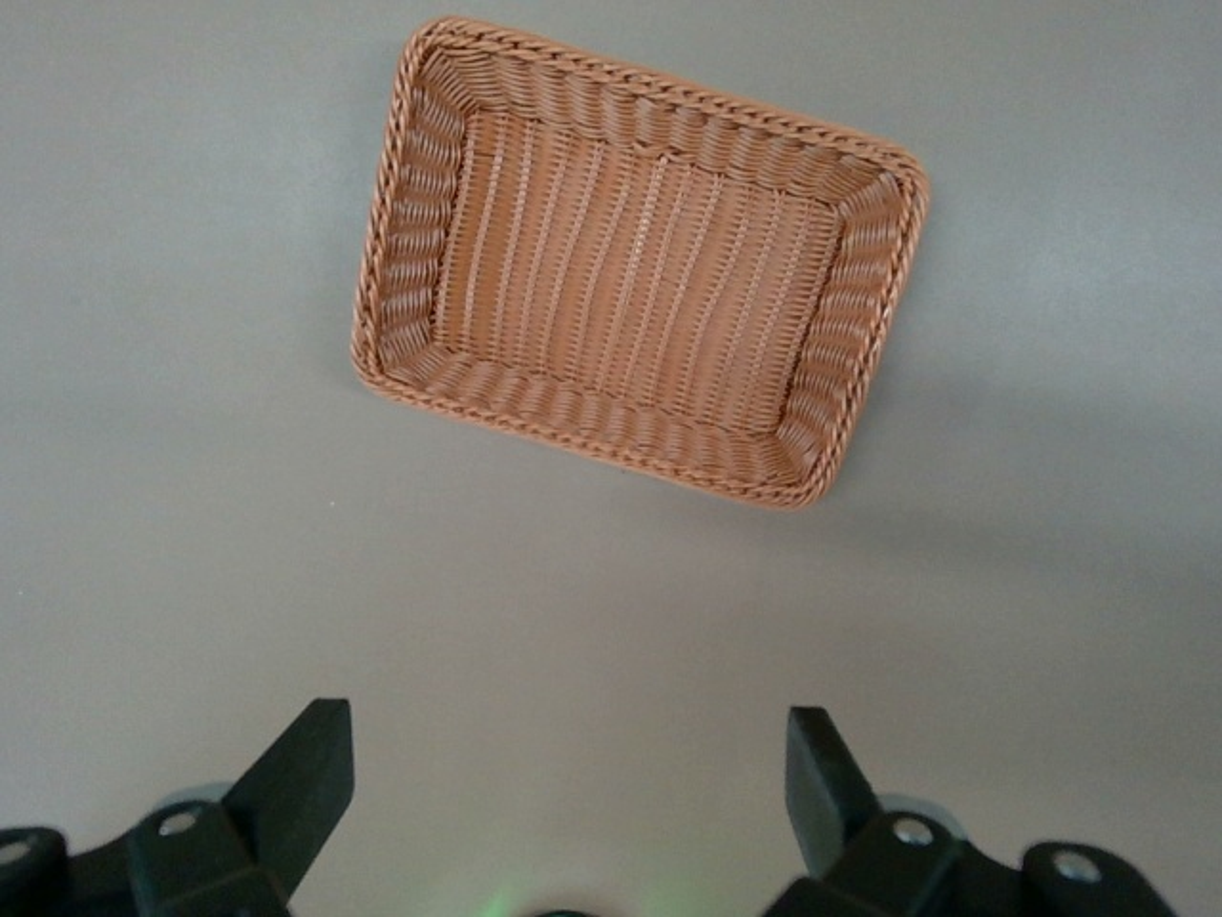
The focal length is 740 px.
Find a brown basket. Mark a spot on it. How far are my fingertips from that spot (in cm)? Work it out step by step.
Where the fingertips would meet: pixel (570, 746), depth: about 16.4 cm
Brown basket: pixel (638, 268), depth: about 53.6 cm
Forward = object depth - fingertip depth = 53.6 - 16.4 = 37.2 cm
Right of the fingertips: about 2.6 cm
Down from the fingertips: about -20.6 cm
Total distance = sqrt(forward^2 + right^2 + down^2) = sqrt(37.2^2 + 2.6^2 + (-20.6)^2) = 42.6 cm
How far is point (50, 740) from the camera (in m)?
0.659
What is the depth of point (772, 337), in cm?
54.3
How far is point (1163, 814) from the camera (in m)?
0.627
